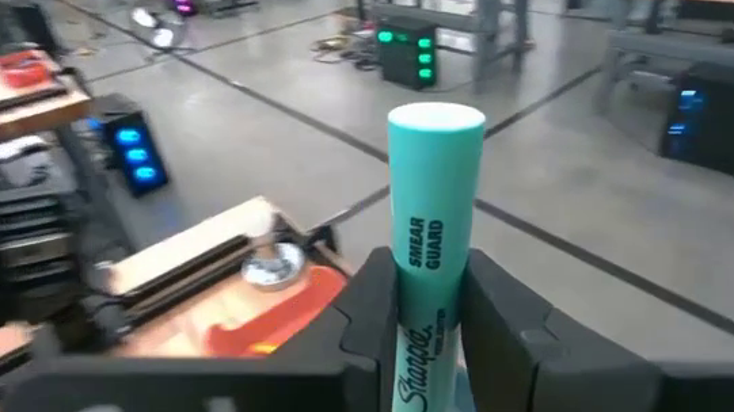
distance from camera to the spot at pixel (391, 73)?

366.4 cm.

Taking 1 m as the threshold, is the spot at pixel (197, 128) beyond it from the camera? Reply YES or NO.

YES.

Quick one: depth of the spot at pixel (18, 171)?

253.7 cm.

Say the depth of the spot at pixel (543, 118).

295.7 cm.

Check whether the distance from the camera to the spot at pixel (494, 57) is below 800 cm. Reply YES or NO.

YES.

